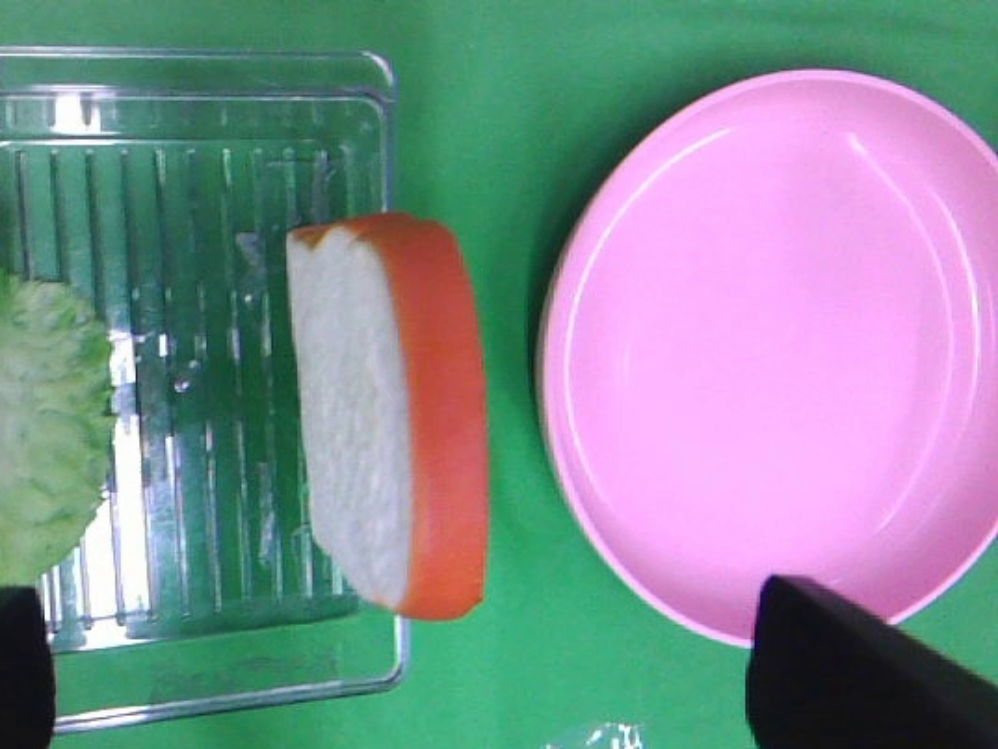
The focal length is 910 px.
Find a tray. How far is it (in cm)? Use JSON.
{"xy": [145, 177], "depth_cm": 31.0}
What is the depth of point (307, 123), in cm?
30.1
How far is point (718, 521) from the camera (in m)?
0.359
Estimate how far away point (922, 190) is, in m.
0.354
